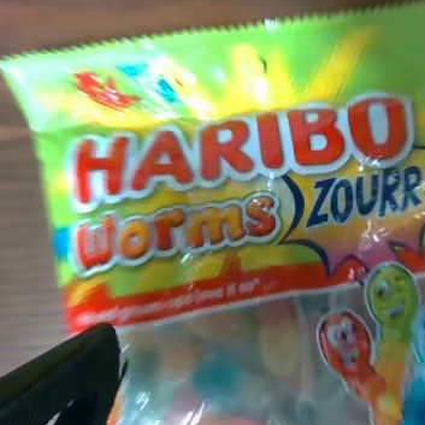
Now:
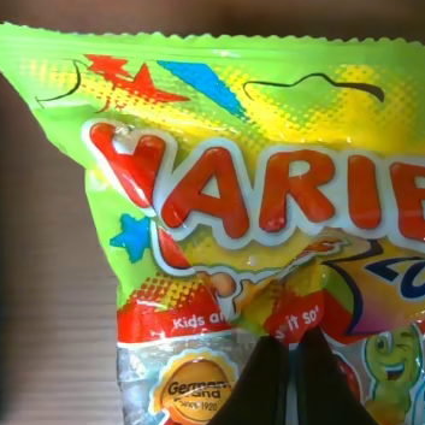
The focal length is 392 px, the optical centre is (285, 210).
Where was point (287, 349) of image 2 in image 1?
on the gripper
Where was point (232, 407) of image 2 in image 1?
on the gripper
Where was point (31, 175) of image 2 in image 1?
out of view
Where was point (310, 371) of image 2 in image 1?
on the gripper
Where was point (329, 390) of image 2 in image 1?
on the gripper
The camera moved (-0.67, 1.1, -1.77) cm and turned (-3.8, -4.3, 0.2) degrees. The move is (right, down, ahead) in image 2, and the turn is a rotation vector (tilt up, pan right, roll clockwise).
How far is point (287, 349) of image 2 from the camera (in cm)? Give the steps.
Same point in image 1: it moves with the camera, so can't triangulate
Depth by eye ~ 8.1 cm
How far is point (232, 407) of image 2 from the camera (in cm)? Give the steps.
Same point in image 1: it moves with the camera, so can't triangulate
Depth by eye ~ 6.1 cm
